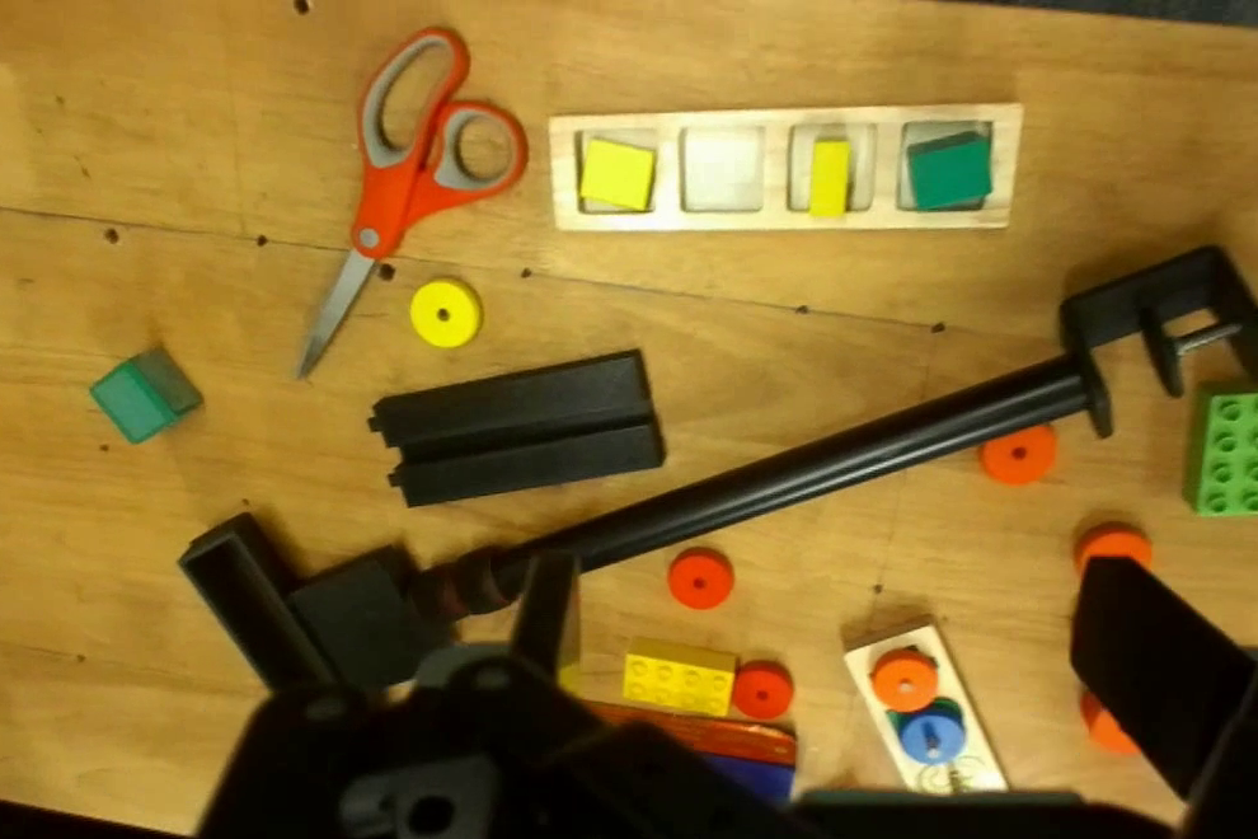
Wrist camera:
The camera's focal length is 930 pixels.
Q: From this photo, how wide is the wooden tray, in cm? Don't use digits.
A: five centimetres
Q: how far between the wooden tray at (669, 172) and the green brick at (1239, 453)
In cm, please. Don't use digits.
A: thirty centimetres
Q: Tell me the actual length of the wooden tray. In cm, please. Don't use digits.
A: twenty-two centimetres
Q: how far is it the wooden peg board at (975, 743) to the black clamp bar at (807, 478)
In cm, please. Don't use digits.
A: twenty-one centimetres
